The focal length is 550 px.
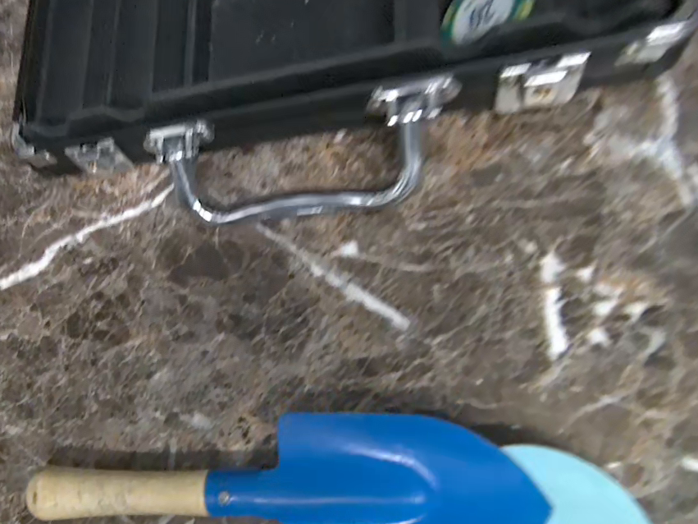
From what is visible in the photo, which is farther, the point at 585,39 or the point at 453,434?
the point at 585,39

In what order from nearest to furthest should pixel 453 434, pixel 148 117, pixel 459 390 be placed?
pixel 453 434, pixel 459 390, pixel 148 117

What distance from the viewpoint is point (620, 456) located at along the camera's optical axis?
0.218 metres

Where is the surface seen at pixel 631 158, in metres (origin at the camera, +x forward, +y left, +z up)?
(0.252, -0.105, 0.036)

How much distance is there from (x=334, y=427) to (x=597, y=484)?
0.088 metres

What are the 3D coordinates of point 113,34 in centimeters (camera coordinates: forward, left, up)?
(29.4, 13.0, 11.7)

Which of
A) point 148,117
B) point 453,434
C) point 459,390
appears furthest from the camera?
point 148,117

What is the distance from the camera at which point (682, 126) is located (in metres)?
0.254

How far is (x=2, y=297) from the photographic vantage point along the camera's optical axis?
273mm

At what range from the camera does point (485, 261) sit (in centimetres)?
24.6

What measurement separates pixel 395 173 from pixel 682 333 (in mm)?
119

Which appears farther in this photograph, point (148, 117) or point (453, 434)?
point (148, 117)

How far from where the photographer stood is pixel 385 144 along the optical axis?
26.9 cm

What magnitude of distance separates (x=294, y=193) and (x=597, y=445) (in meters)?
0.151

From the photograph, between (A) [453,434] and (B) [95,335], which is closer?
(A) [453,434]

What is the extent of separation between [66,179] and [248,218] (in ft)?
0.385

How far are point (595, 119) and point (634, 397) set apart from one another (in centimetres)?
10.5

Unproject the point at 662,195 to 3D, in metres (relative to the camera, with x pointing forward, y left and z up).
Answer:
(0.246, -0.113, 0.022)

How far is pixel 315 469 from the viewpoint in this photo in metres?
0.210

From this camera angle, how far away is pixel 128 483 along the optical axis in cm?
21.5

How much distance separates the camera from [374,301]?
9.70 inches

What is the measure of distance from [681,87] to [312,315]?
6.50 inches

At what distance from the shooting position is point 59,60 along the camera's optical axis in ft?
0.951
